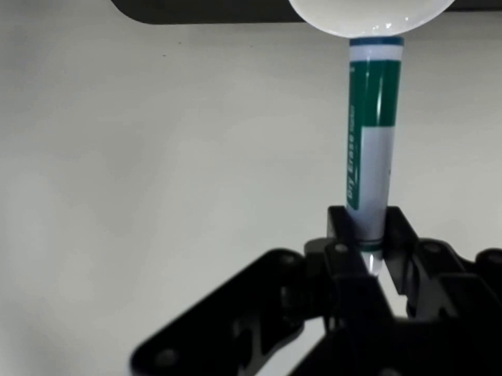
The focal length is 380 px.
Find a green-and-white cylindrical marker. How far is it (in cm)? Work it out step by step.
Position in the image: (375, 51)
Endpoints: (347, 154), (391, 155)
Size in pixels = sqrt((391 - 347)**2 + (155 - 154)**2) = 44 px
True size ~ 1.6 cm
Distance = focal length * true size / size in pixels = 380 * 1.6 / 44 = 13.8 cm
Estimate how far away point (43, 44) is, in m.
0.508
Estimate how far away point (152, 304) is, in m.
0.482
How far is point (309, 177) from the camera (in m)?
0.474
